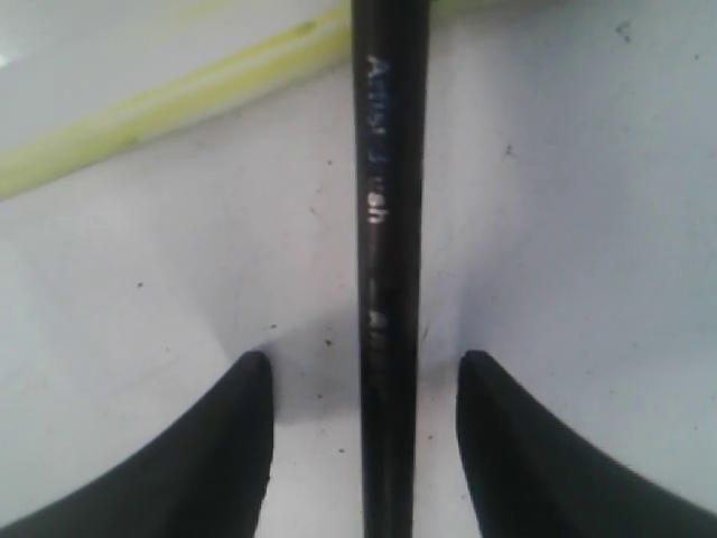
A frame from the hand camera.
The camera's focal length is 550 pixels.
You're looking through the wrist camera. How would you move to aim straight at the brush handle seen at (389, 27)?
a) right by 0 centimeters / up by 7 centimeters
b) right by 0 centimeters / down by 7 centimeters
a)
Find the distance between the brush handle and the camera.
a) 2 centimeters
b) 3 centimeters
c) 8 centimeters
d) 5 centimeters
c)
